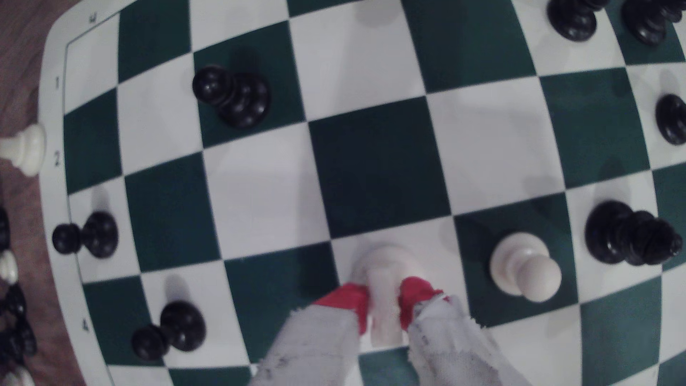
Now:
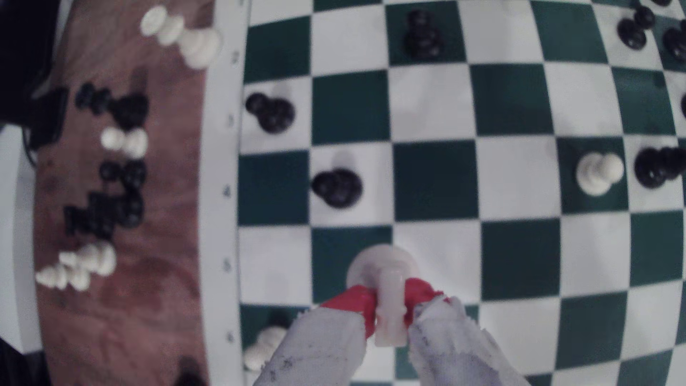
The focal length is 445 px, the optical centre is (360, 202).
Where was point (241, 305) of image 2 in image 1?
out of view
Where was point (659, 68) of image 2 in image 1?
[619, 63]
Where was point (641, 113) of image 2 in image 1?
[593, 145]
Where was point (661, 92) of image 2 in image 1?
[625, 101]
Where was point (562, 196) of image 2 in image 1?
[469, 300]
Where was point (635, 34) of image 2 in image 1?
[576, 18]
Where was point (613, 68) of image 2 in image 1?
[544, 78]
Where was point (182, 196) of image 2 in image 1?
[56, 325]
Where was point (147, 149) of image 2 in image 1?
[17, 272]
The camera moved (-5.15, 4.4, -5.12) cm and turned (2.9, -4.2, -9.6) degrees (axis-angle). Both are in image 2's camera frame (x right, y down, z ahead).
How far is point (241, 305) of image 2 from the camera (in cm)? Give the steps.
In image 1: out of view, so can't triangulate
Depth: about 19.7 cm
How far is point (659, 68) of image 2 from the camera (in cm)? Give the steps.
In image 1: (619, 63)
Lens distortion: too large to triangulate
Depth: about 16.5 cm
